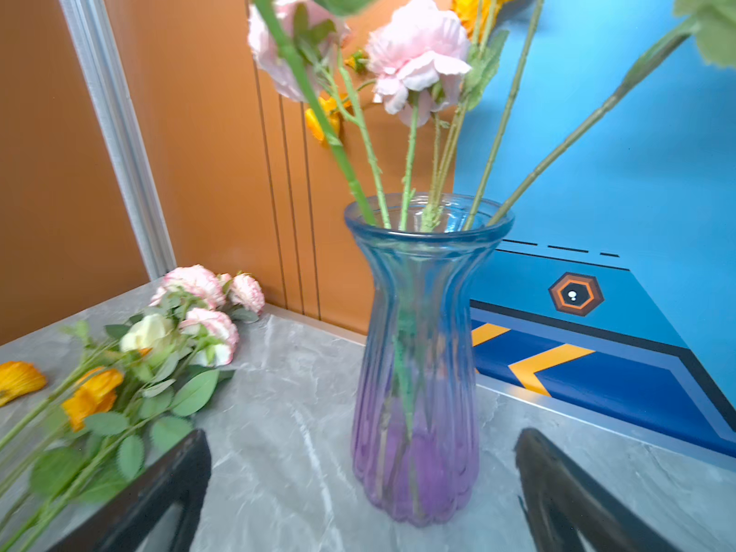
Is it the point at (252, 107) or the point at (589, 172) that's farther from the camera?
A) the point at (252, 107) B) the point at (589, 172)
A) the point at (252, 107)
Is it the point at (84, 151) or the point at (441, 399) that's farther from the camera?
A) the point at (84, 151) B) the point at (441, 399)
A) the point at (84, 151)
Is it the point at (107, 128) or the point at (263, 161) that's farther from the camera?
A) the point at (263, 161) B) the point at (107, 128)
B) the point at (107, 128)
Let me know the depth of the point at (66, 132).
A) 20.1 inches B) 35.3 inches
A) 20.1 inches
